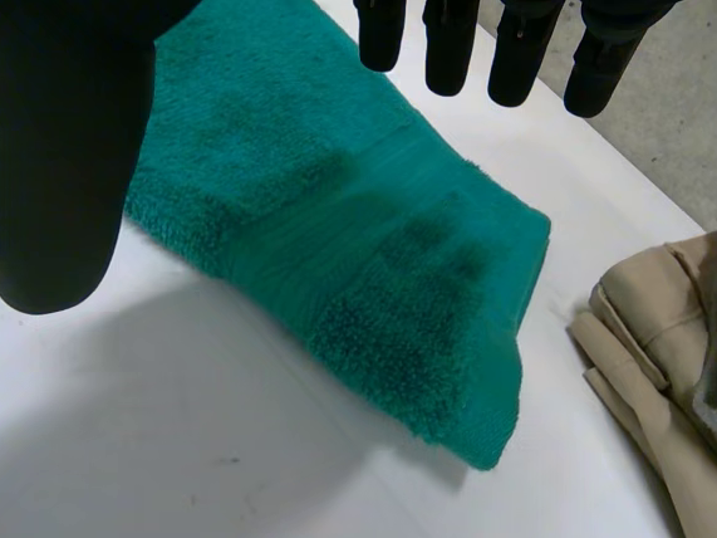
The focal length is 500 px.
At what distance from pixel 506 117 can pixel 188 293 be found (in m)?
0.35

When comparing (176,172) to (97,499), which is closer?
(97,499)

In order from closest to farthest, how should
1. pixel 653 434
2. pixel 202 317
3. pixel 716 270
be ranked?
pixel 202 317 → pixel 653 434 → pixel 716 270

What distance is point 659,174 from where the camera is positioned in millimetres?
552

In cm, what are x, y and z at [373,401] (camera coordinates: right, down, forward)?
(0.5, 4.5, 16.7)

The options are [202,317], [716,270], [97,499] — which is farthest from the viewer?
[716,270]

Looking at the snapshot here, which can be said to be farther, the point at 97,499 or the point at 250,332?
the point at 250,332

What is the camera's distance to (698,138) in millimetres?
521

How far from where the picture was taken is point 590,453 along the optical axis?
0.684 feet

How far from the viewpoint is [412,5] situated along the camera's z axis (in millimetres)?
490

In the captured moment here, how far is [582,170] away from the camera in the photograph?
1.445ft

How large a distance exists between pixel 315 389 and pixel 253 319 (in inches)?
1.22

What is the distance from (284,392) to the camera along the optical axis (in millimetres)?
155

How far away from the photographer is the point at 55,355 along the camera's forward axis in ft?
0.42

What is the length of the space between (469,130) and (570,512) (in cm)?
26.0

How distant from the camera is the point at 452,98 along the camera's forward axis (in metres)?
0.38

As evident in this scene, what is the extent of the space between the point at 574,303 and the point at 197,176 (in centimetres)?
21.2

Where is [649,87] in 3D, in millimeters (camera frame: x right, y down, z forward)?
(314, -196, 530)

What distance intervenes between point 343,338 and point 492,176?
0.668 ft

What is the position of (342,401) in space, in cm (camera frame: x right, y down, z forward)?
(-0.5, 4.4, 16.3)

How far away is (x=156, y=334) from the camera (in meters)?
0.15

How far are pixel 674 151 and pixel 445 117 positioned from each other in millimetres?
341

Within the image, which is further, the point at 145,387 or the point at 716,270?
the point at 716,270
